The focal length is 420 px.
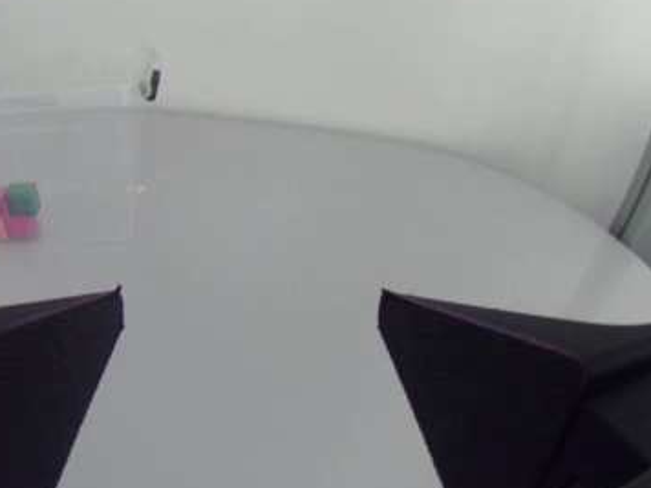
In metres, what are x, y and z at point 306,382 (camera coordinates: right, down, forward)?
(-0.012, 0.111, 0.319)

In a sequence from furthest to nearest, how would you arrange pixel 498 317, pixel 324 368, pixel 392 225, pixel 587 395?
pixel 392 225 > pixel 324 368 > pixel 498 317 > pixel 587 395

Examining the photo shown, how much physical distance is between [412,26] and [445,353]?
2.168 feet

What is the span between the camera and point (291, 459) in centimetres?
26.5

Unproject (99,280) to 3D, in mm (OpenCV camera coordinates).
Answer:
(-214, 40, 357)

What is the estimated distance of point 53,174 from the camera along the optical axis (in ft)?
1.071

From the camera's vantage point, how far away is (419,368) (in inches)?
3.48

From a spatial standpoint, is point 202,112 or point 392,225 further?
point 202,112

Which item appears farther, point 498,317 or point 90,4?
point 90,4

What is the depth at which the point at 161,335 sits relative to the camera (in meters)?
0.326

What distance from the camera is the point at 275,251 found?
0.439 m

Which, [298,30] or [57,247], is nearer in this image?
[57,247]

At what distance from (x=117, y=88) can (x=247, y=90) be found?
0.414m

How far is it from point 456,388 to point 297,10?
66.0 centimetres

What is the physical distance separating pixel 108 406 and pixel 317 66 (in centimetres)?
59.5

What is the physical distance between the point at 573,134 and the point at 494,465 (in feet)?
2.792

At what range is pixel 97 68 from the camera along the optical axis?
16.14 inches

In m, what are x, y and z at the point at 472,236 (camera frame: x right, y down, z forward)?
(0.193, -0.006, 0.522)

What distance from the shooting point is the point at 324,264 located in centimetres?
43.8

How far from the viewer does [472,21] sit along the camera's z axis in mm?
599

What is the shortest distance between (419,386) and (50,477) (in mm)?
79

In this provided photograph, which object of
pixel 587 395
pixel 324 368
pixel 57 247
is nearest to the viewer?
pixel 587 395

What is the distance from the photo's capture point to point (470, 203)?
591 millimetres
